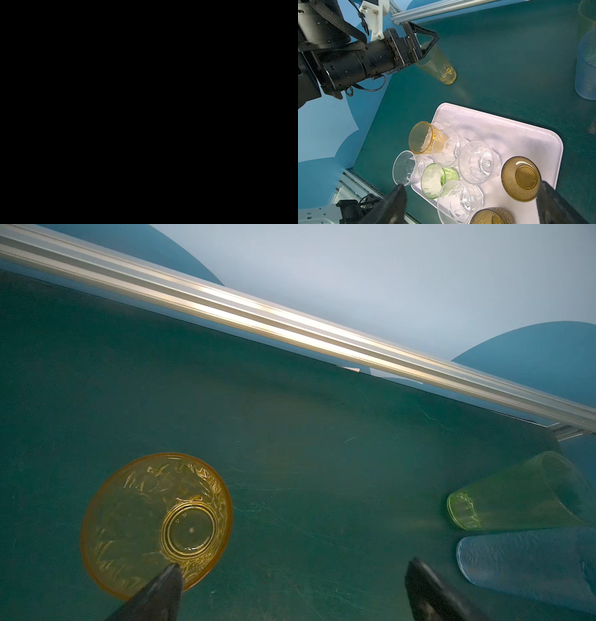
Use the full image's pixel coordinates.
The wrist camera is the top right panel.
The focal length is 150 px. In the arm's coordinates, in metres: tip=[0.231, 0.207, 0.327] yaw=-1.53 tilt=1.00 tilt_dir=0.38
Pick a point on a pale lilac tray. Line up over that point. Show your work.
Pale lilac tray: pixel (520, 128)
Where the gripper would land: (529, 184)
Error right in the picture ≈ -0.001 m
Error up in the picture ≈ 0.121 m
Picture right, in the arm's axes = (cos(yaw), sin(yaw)) = (cos(-1.53), sin(-1.53)) = (0.041, -0.999)
Picture up, in the arm's axes = (-sin(yaw), cos(yaw)) = (0.999, 0.041)
Move = error right × picture right + error up × picture up = -0.001 × (0.041, -0.999) + 0.121 × (0.999, 0.041) = (0.121, 0.006) m
Target = tip + move = (0.231, 0.207) + (0.121, 0.006) = (0.352, 0.213) m
Distance to move = √(0.121² + 0.006²) = 0.121 m
Lined up to begin with (within 0.02 m)? 0.121 ≥ 0.02, so no
